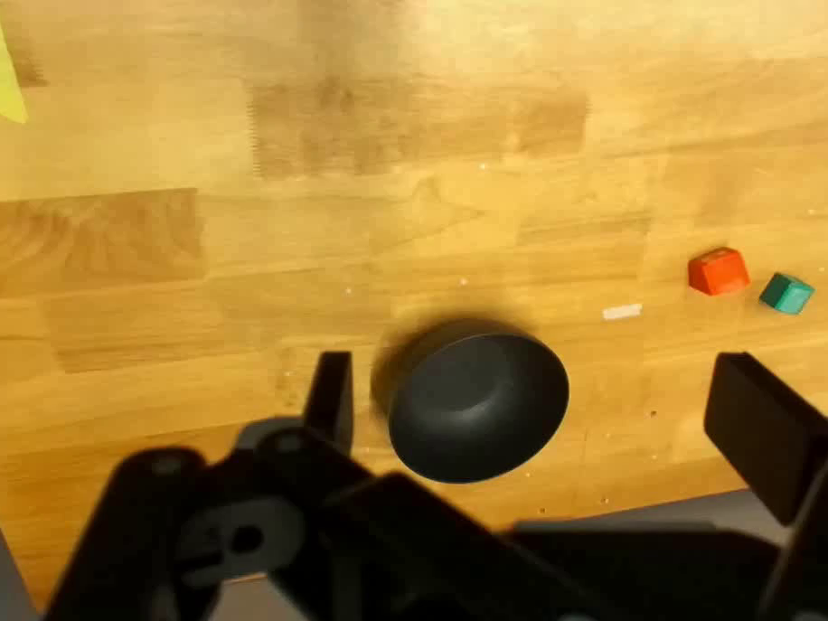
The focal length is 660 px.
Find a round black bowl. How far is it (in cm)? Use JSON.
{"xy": [480, 407], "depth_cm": 66.1}
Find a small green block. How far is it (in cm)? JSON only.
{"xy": [786, 295], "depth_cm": 66.3}
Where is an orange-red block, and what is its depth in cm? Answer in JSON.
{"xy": [719, 271], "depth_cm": 62.7}
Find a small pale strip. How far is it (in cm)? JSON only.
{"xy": [622, 311], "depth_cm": 64.1}
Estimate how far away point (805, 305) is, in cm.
70.1
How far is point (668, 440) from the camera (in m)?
0.744
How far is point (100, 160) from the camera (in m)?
0.476
